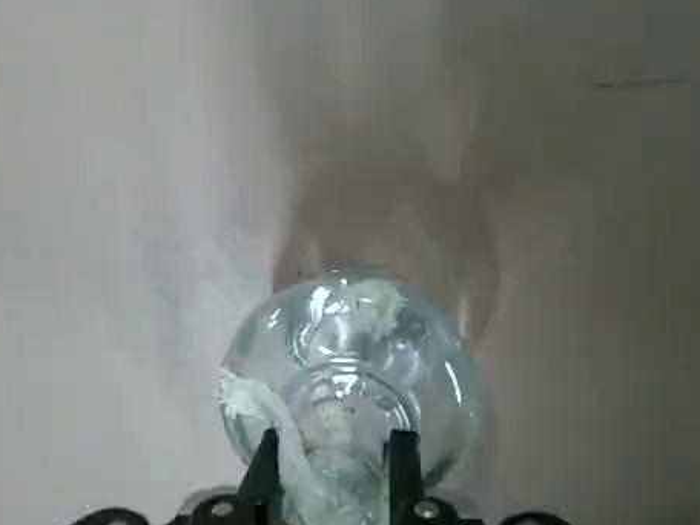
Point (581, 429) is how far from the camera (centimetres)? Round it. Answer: 22 cm
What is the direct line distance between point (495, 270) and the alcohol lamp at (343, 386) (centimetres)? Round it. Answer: 7 cm
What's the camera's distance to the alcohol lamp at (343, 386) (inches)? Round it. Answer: 6 in
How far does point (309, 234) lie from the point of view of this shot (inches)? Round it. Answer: 8 in
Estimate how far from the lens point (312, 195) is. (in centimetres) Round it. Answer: 20 cm
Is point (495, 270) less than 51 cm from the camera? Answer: yes
